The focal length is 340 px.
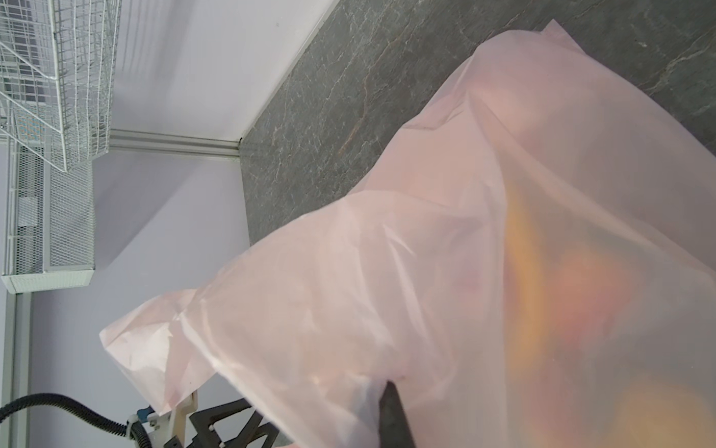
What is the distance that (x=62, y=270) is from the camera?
0.586 m

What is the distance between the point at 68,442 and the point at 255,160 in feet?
1.834

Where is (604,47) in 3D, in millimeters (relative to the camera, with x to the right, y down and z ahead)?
(168, -112, 224)

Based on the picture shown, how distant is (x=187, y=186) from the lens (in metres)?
0.786

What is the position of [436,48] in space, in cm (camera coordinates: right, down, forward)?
(7.9, -16.4, 33.5)

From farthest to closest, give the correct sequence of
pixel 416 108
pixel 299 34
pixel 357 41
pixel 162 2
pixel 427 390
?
pixel 299 34
pixel 162 2
pixel 357 41
pixel 416 108
pixel 427 390

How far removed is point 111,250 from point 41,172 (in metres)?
0.170

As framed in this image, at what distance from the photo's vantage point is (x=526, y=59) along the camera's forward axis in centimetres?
25.9

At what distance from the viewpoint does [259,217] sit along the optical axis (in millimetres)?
703

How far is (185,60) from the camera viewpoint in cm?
59.0

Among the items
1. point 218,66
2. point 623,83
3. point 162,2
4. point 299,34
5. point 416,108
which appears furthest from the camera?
point 218,66

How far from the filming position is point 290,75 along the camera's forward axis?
1.902 ft

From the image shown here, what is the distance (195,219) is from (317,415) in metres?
0.786

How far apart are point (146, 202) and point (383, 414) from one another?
2.651 ft

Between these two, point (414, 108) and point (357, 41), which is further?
point (357, 41)

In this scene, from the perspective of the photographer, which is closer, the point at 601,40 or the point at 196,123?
the point at 601,40

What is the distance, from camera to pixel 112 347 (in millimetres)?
246

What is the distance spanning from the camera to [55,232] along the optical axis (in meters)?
0.604

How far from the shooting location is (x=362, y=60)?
1.401 feet

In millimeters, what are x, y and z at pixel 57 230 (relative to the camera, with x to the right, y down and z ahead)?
(-514, 9, 605)

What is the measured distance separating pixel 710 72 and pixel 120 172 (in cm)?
88.9

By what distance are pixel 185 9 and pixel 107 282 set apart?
1.630ft

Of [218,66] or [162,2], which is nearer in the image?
[162,2]
